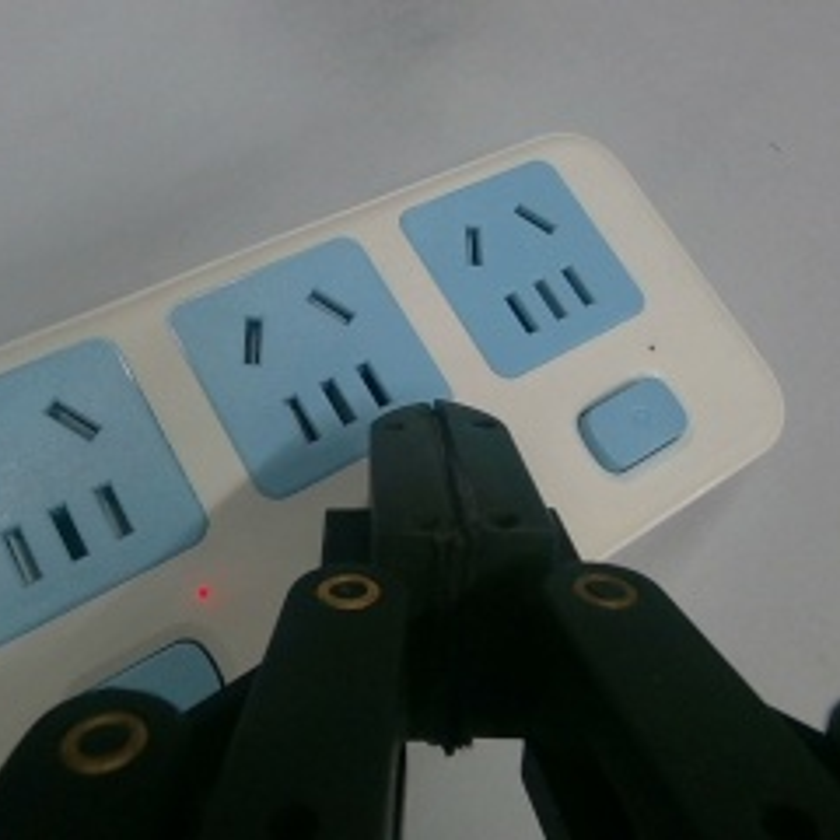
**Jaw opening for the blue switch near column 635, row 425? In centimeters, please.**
That'd be about 1.1 cm.

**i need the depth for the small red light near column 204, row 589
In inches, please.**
Somewhere near 4.0 in.

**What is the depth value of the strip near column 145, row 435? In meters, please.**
That's 0.107 m.

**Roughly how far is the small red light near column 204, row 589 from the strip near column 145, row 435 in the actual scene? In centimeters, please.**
approx 2.3 cm

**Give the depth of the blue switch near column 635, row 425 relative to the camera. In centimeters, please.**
Around 12.5 cm.

